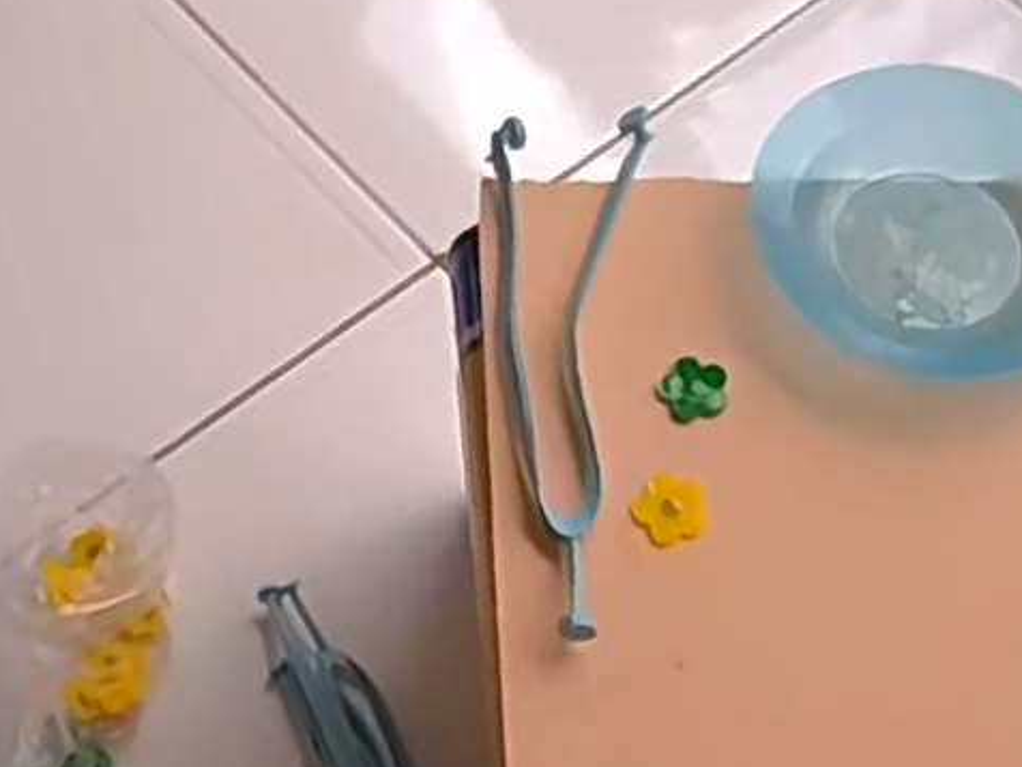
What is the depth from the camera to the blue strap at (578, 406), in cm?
49.6
